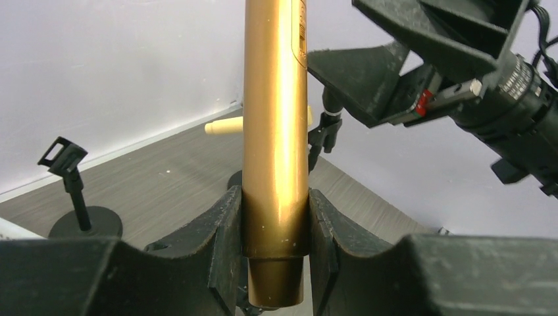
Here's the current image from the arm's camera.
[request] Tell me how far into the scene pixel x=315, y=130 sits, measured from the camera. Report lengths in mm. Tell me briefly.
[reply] It's roughly 564 mm from the lens.
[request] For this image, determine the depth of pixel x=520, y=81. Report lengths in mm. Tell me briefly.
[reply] Approximately 186 mm.
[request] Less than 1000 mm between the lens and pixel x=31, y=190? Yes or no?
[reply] Yes.
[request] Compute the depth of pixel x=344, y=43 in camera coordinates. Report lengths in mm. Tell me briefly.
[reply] It's roughly 735 mm from the lens.
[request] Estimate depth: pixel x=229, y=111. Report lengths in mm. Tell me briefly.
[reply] I'd estimate 929 mm.
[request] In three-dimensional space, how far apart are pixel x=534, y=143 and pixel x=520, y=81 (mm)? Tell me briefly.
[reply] approx 49 mm
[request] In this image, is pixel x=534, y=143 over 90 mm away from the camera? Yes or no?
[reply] Yes.
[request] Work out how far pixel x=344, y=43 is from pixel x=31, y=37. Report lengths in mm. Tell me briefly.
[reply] About 642 mm.
